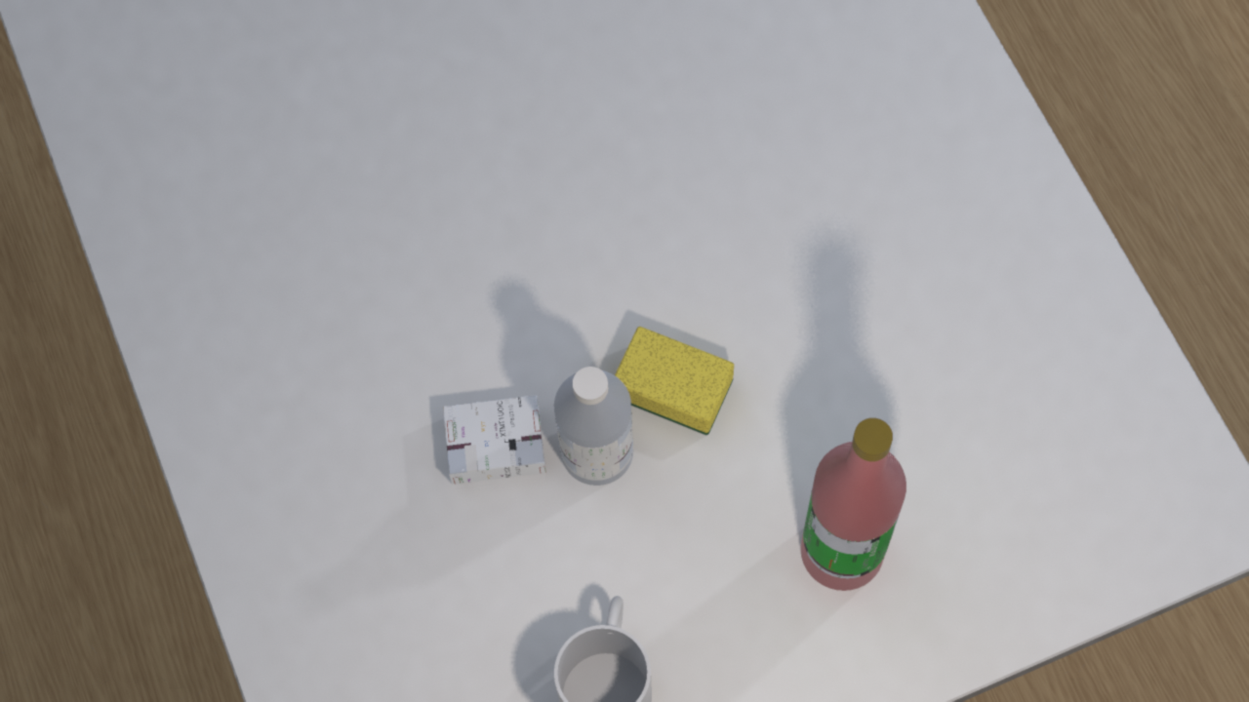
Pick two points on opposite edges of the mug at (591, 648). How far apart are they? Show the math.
True span: about 7.1 cm
Edge pixels: (561, 648), (644, 648)
Span in the image = 644 - 561 = 83 px
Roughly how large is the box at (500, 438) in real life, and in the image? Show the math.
True span: about 8.6 cm
Edge pixels: (447, 445), (540, 434)
Span in the image = sqrt((540 - 447)^2 + (445 - 434)^2) = 94 px
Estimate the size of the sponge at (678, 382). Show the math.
True span: about 10.2 cm
Edge pixels: (621, 359), (723, 400)
Span in the image = sqrt((723 - 621)^2 + (400 - 359)^2) = 110 px
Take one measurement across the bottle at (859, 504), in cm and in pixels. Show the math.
True span: about 7.4 cm
Edge pixels: (811, 492), (899, 514)
Span in the image = sqrt((899 - 811)^2 + (514 - 492)^2) = 91 px
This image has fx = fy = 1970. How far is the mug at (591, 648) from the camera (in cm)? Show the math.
Distance = focal length * true span / span in the image = 1970 * 7.1 / 83 = 168.5 cm
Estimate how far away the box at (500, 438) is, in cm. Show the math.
Distance = focal length * true span / span in the image = 1970 * 8.6 / 94 = 180.2 cm
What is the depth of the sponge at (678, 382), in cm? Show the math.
Distance = focal length * true span / span in the image = 1970 * 10.2 / 110 = 182.7 cm
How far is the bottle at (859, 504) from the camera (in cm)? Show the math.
Distance = focal length * true span / span in the image = 1970 * 7.4 / 91 = 160.2 cm
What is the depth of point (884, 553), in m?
1.722
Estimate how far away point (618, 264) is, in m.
1.905
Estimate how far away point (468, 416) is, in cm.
181.6
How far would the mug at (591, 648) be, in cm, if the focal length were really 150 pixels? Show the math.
Distance = focal length * true span / span in the image = 150 * 7.1 / 83 = 12.8 cm
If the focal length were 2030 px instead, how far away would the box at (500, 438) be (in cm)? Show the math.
Distance = focal length * true span / span in the image = 2030 * 8.6 / 94 = 185.7 cm
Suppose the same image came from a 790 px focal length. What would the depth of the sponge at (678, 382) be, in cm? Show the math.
Distance = focal length * true span / span in the image = 790 * 10.2 / 110 = 73.3 cm
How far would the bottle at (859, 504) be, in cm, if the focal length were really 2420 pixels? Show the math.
Distance = focal length * true span / span in the image = 2420 * 7.4 / 91 = 196.8 cm
